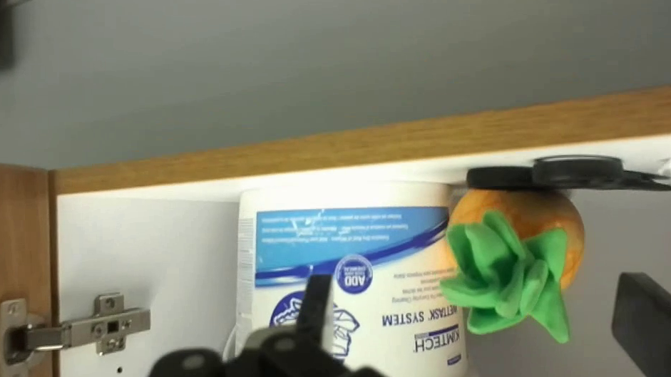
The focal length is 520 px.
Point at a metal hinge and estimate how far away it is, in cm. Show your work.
Location: (29, 338)
Edge pixels: (0, 347), (126, 339)
Size in the image = √((126 - 0)² + (347 - 339)²) = 126 px
Actual size ≈ 8.7 cm
Depth = focal length × actual size / size in the image = 520 × 8.7 / 126 = 35.9 cm
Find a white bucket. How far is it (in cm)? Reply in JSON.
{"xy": [359, 234], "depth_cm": 32.0}
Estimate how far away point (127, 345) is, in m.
0.407
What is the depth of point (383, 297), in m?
0.322
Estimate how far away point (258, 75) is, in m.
0.717
